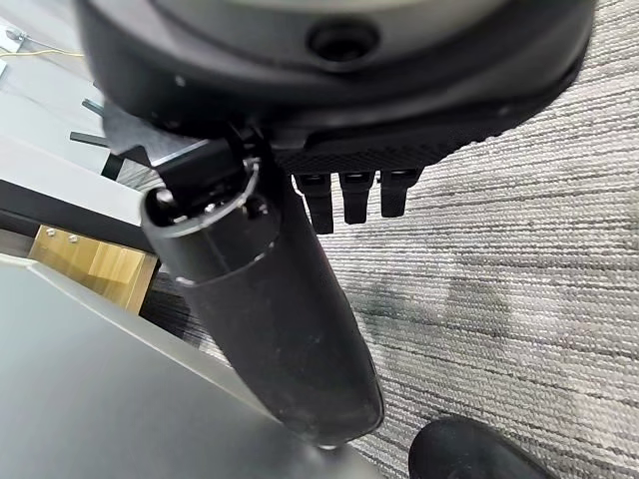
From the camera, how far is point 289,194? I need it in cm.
7.1 cm

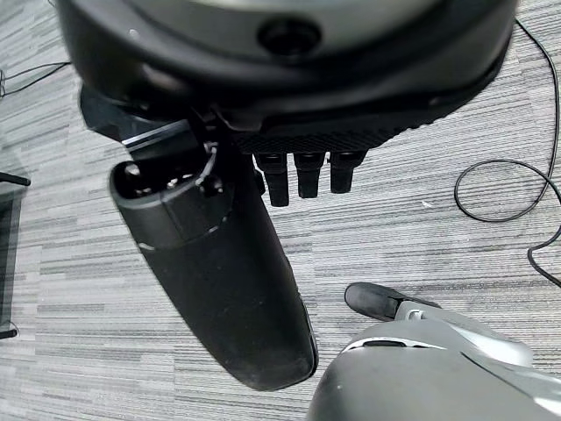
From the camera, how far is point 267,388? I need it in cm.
9.7 cm

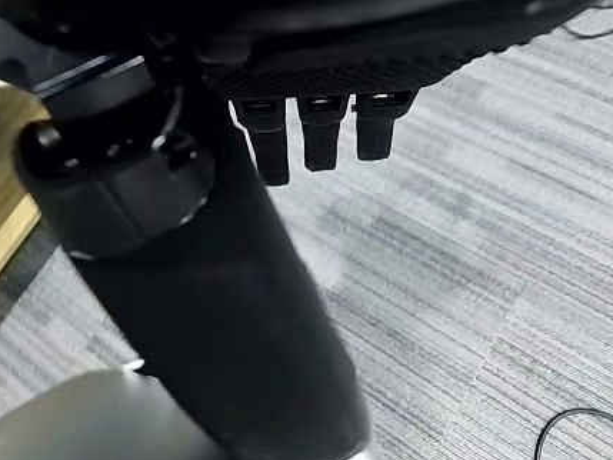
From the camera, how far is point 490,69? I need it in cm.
67.0 cm

